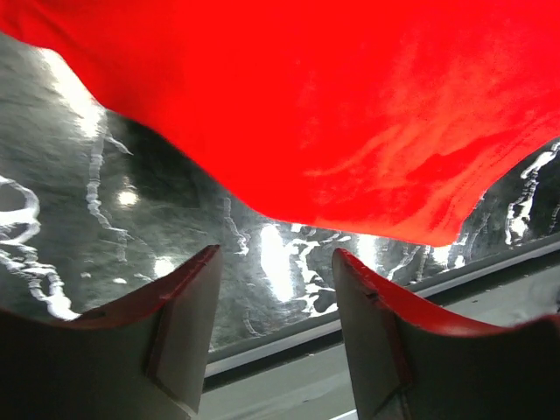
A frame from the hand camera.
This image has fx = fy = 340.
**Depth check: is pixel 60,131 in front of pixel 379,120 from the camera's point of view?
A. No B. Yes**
B

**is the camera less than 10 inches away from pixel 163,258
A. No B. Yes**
B

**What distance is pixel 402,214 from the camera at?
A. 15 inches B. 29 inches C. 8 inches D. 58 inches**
C

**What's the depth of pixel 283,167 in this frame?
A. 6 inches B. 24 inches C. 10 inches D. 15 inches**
A

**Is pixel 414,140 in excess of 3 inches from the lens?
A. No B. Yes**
B

